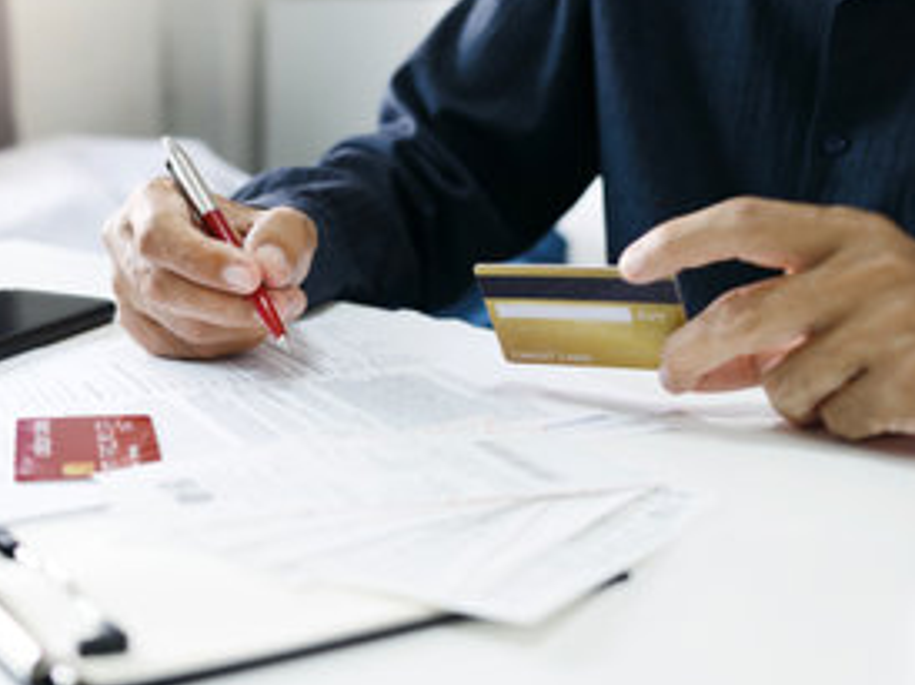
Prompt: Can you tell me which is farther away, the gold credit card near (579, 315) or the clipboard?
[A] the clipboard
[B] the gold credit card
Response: B

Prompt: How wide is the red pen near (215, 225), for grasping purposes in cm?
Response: 1.1 centimeters.

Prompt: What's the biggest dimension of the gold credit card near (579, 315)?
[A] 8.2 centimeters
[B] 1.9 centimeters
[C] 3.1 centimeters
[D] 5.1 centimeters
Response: A

